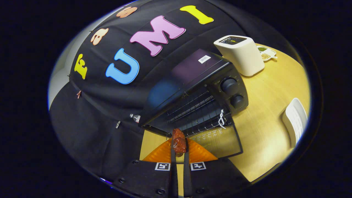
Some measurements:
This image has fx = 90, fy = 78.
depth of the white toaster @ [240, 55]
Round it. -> About 8in from the camera.
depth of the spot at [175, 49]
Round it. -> About 22in from the camera.
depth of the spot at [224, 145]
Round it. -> About 9in from the camera.
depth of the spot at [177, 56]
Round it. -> About 24in from the camera.
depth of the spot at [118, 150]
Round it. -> About 27in from the camera.
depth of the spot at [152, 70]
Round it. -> About 26in from the camera.
